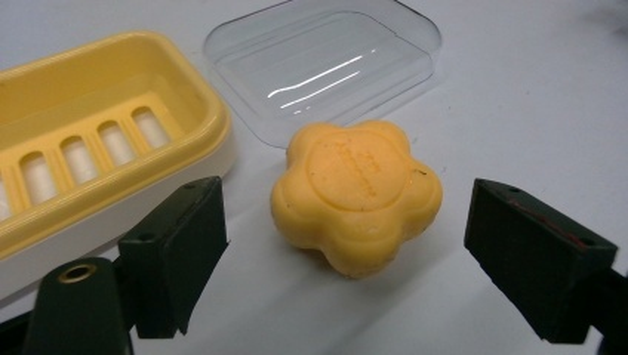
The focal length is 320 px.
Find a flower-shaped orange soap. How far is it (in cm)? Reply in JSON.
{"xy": [357, 194], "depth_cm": 11.1}
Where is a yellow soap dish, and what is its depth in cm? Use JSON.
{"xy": [89, 148], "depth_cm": 15.4}
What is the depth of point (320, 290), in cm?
12.6
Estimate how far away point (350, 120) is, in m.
0.179
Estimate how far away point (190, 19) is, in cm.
23.6
